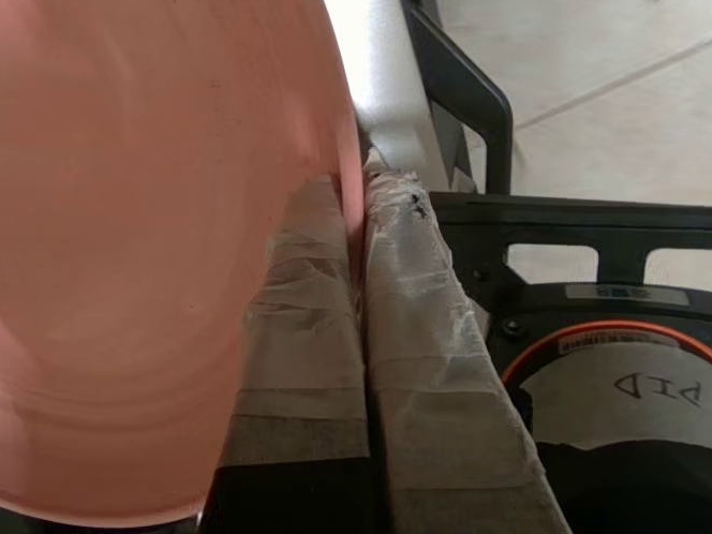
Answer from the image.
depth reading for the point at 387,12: 438 millimeters
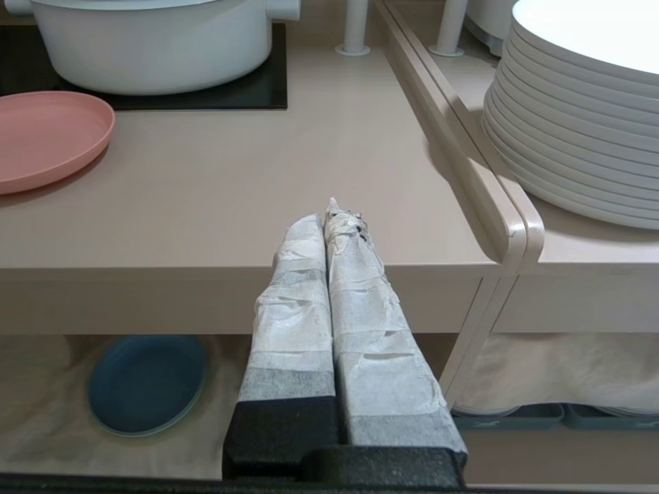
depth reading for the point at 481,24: 651 millimeters
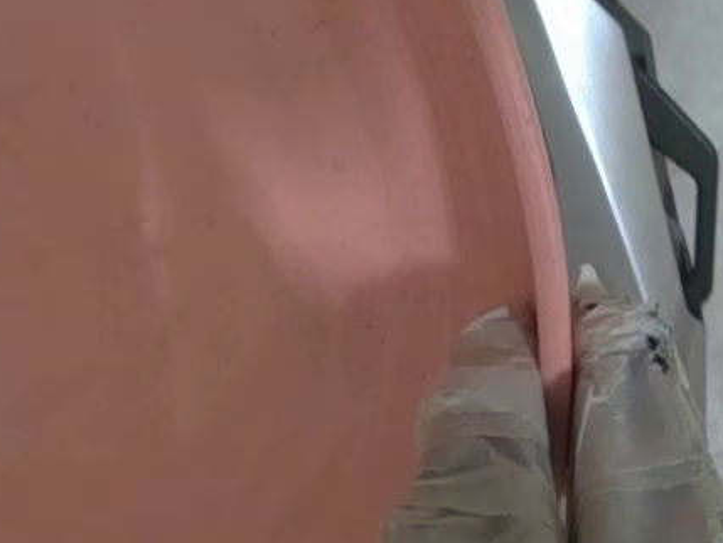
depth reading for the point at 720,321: 1129 millimeters
